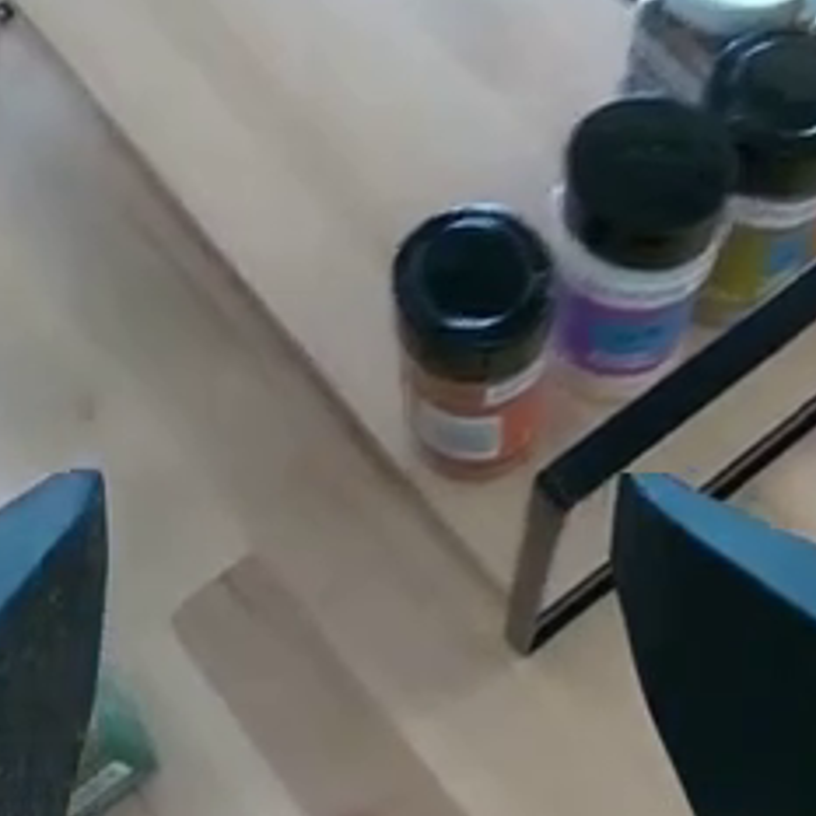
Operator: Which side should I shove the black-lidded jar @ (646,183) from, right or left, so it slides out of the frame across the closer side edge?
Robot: left
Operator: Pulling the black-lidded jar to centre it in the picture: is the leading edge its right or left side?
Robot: left
